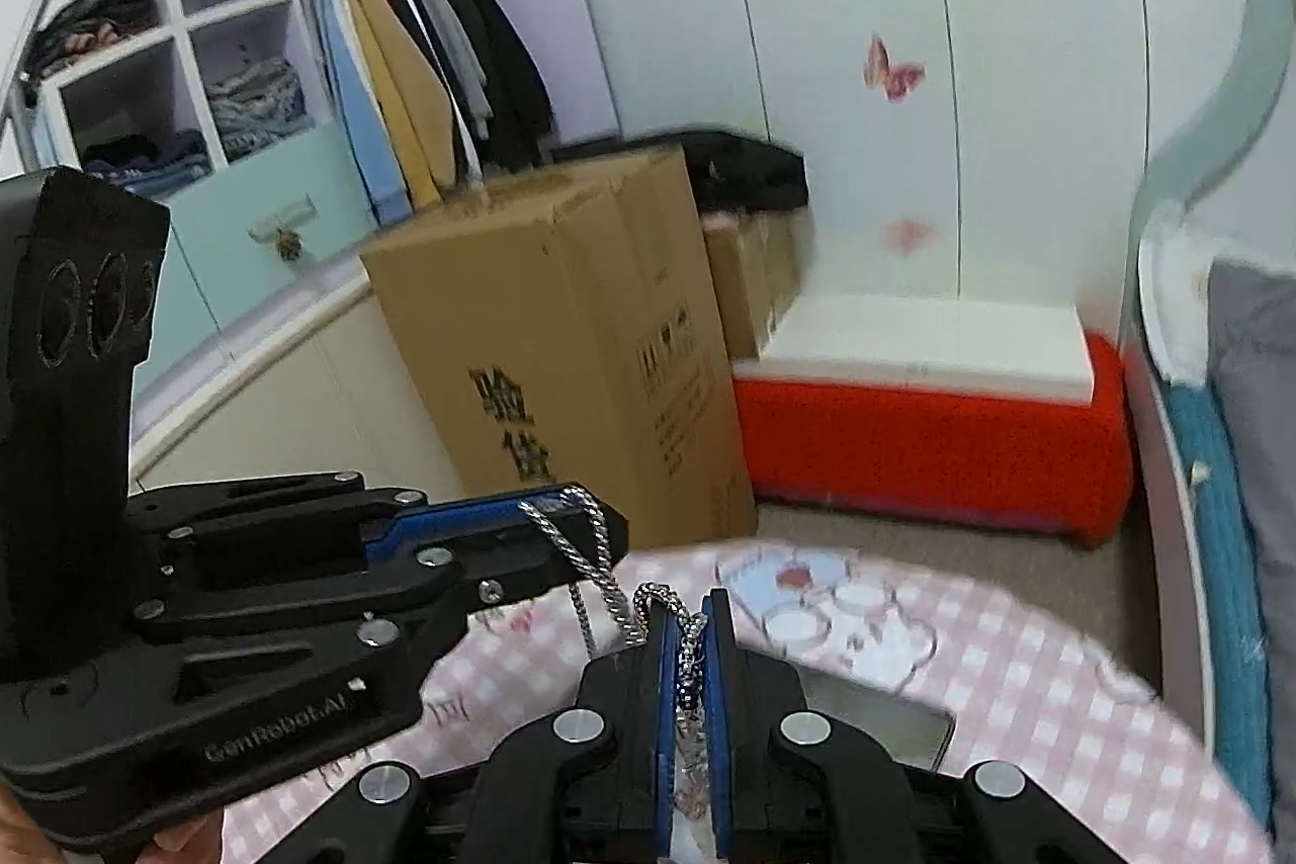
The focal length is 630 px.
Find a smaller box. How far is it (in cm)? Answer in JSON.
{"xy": [750, 250], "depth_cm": 108.1}
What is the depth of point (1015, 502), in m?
1.05
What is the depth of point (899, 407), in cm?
104.6
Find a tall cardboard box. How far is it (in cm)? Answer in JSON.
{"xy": [547, 305], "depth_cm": 76.7}
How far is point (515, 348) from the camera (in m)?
0.84
